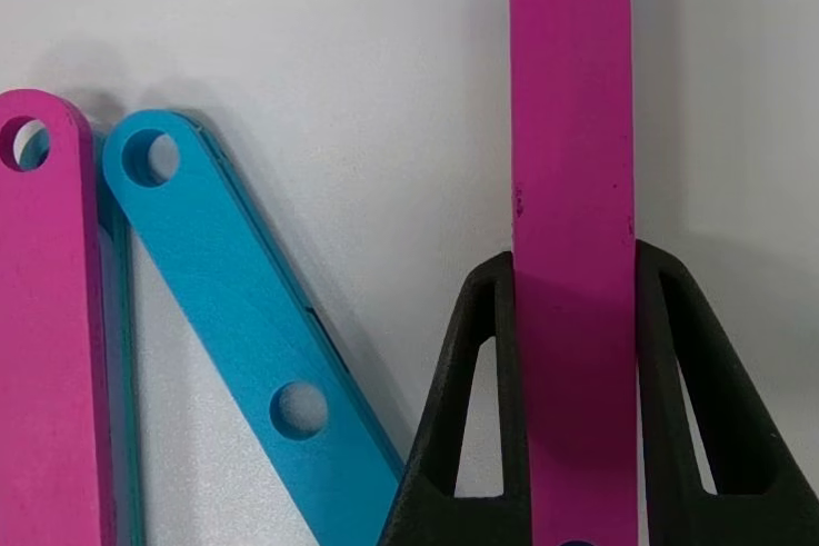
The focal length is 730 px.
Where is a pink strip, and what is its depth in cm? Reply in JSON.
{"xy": [572, 117], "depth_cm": 11.3}
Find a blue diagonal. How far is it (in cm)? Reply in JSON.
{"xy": [246, 340], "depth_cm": 12.4}
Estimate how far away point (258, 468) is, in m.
0.130
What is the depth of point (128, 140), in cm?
12.6
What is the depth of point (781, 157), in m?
0.127
